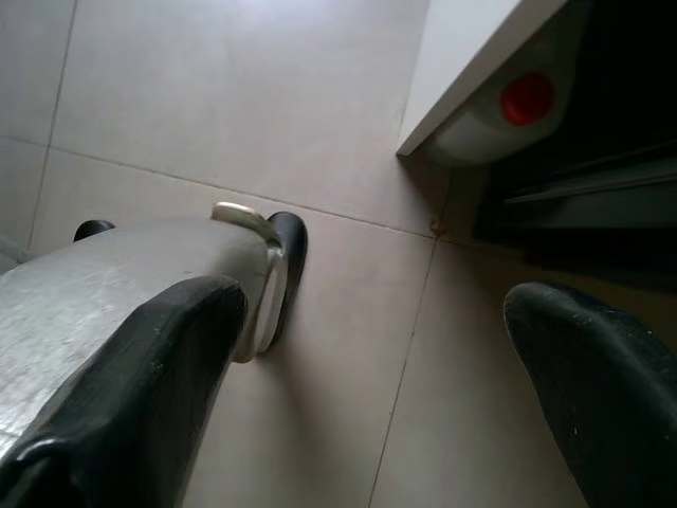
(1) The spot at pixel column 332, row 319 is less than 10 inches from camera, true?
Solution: Nope
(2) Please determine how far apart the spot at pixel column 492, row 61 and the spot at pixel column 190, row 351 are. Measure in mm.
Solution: 278 millimeters
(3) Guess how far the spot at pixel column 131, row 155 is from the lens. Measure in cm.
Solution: 62.5 centimeters
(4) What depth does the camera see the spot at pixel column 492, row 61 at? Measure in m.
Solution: 0.278 meters
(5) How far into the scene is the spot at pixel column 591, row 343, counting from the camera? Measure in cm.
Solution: 7.2 centimeters
